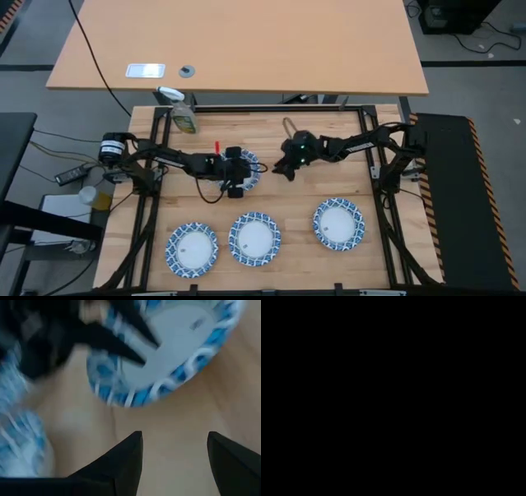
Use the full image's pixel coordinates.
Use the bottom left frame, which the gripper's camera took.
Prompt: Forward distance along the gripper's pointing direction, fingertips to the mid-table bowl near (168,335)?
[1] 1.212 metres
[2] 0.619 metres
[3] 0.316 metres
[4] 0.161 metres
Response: [4] 0.161 metres

